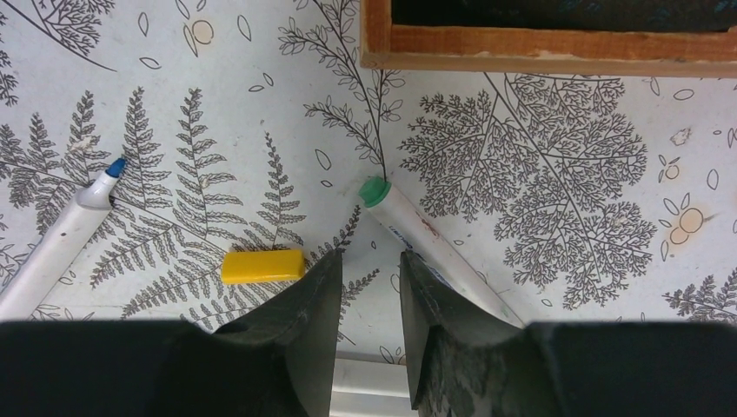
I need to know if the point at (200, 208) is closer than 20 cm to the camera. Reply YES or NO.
YES.
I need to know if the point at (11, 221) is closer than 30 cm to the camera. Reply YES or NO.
YES.
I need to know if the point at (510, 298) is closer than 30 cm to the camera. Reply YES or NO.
YES.
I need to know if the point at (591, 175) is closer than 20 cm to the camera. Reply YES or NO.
YES.
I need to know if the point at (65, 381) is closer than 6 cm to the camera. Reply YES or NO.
YES.
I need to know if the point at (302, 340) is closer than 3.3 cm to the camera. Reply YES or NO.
NO.
